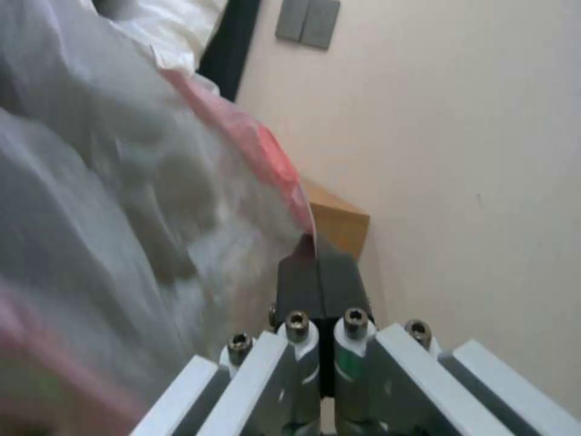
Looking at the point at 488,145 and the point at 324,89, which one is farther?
the point at 324,89

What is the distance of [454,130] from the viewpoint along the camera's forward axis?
1.815 ft

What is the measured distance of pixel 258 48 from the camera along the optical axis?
0.84 m

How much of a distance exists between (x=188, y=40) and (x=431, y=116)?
581mm

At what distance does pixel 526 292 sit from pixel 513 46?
31.6cm

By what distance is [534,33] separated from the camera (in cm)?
48.9

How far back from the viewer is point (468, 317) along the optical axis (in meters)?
0.53

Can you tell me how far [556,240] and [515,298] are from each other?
91mm

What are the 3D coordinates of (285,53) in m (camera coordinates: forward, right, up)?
(0.789, -0.015, 0.335)

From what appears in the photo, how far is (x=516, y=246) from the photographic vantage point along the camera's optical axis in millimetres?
493

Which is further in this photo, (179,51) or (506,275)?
(179,51)

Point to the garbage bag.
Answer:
(266, 152)

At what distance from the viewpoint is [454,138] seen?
553 mm

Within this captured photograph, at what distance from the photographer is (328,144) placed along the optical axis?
0.71m

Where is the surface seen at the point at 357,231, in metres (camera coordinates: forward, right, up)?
(0.605, 0.137, -0.017)

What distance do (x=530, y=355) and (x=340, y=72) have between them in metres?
0.55

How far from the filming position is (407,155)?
60.1cm
